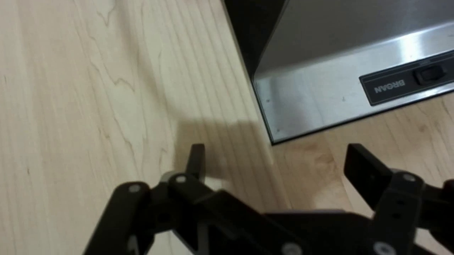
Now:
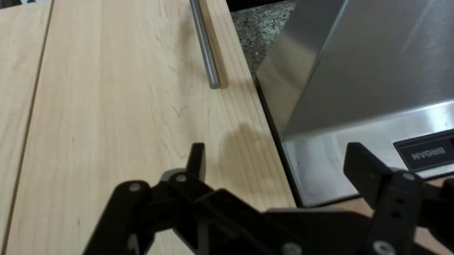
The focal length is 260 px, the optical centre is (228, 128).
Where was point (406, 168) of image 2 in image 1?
[368, 102]
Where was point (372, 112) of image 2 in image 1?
[343, 46]
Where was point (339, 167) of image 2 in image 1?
[307, 104]
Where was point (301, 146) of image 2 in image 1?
[272, 83]
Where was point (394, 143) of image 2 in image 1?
[360, 77]
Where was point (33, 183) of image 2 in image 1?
out of view
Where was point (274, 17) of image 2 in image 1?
out of view
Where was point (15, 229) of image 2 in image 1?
out of view
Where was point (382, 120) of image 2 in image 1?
[352, 54]
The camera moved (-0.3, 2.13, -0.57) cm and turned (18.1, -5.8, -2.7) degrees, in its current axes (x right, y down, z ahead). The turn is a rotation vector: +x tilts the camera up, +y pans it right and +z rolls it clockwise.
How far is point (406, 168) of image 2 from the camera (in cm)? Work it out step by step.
Match in image 1: (368, 102)
Lens distortion: small
With the camera's turn undone = (368, 102) rotated by (-18.1, 5.8, 2.7) degrees = (407, 194)
Disparity in y = 194 - 168 = 26 px
Pixels from centre = 194 - 128 = 66 px
Depth = (focal length · move down - pixels from centre · move ahead) / disparity = (260 · 2.13 - 66 · (-0.57)) / 26 = (553.8 - (-37.62)) / 26 = 591.42 / 26 = 22.7 cm
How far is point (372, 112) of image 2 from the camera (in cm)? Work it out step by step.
Match in image 1: (343, 46)
Lens distortion: small
With the camera's turn undone = (343, 46) rotated by (-18.1, 5.8, 2.7) degrees = (372, 135)
Disparity in y = 135 - 112 = 23 px
Pixels from centre = 135 - 128 = 7 px
Depth = (focal length · move down - pixels from centre · move ahead) / disparity = (260 · 2.13 - 7 · (-0.57)) / 23 = (553.8 - (-3.99)) / 23 = 557.79 / 23 = 24.3 cm
